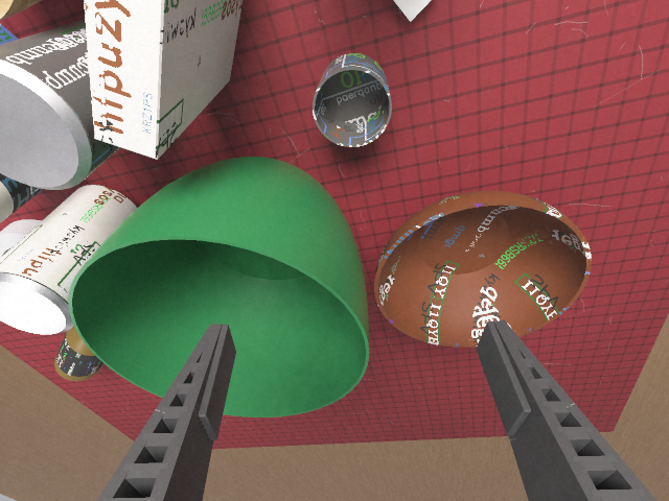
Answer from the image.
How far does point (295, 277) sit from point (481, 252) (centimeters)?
18.7
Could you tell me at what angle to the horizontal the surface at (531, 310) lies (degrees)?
70
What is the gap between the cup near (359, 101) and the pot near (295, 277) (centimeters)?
3.5
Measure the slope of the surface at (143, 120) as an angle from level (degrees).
0
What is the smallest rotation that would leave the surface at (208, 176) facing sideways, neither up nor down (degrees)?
9
